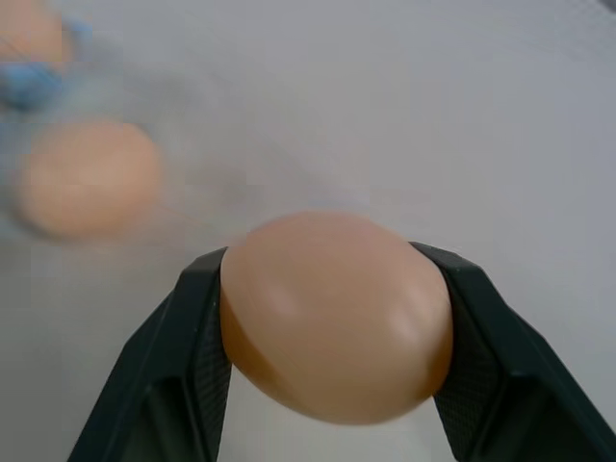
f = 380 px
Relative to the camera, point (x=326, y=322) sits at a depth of 0.066m.
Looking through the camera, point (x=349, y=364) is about 0.065m away.
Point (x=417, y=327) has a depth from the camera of 0.066m.
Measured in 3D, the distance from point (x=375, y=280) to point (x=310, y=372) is 0.020m.
